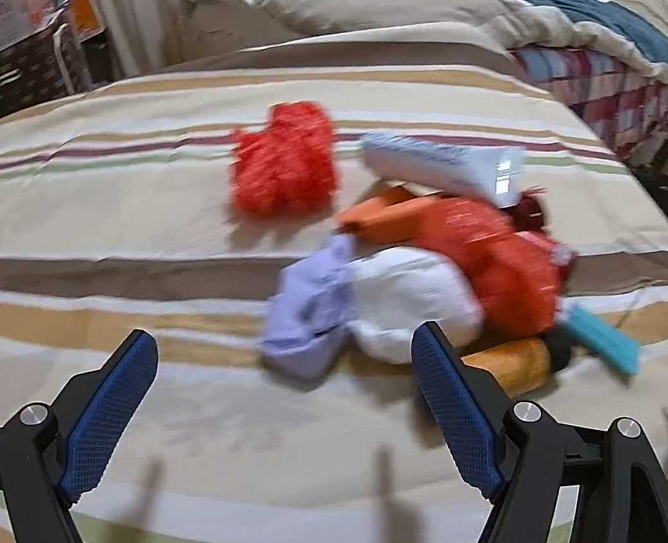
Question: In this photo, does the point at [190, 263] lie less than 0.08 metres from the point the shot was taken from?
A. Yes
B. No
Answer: B. No

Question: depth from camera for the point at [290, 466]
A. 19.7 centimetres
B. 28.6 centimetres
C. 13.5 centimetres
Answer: C. 13.5 centimetres

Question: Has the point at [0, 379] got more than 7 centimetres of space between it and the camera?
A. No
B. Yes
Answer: B. Yes

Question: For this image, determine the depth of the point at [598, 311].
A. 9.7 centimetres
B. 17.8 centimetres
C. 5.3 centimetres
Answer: B. 17.8 centimetres

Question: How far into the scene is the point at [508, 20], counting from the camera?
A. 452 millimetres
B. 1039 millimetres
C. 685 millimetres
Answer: A. 452 millimetres

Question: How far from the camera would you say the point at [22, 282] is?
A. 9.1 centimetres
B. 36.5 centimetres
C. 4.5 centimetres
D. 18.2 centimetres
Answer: D. 18.2 centimetres

